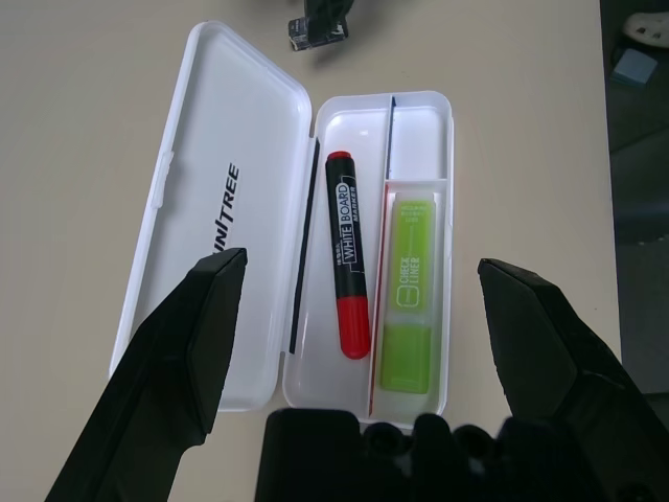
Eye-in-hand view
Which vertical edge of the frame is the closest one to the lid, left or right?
left
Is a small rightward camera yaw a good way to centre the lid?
no
